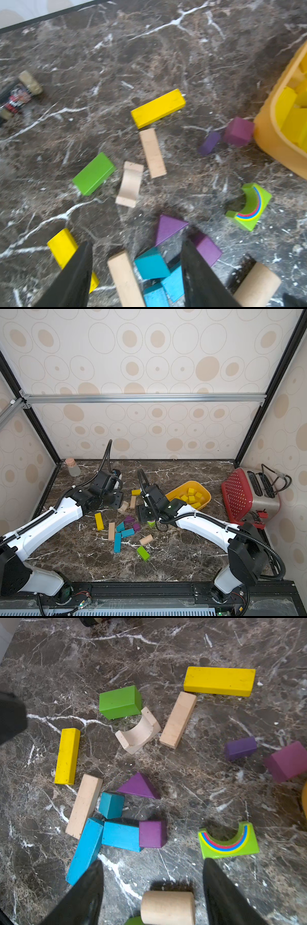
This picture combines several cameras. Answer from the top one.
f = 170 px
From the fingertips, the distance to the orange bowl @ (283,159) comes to 27.4 cm.
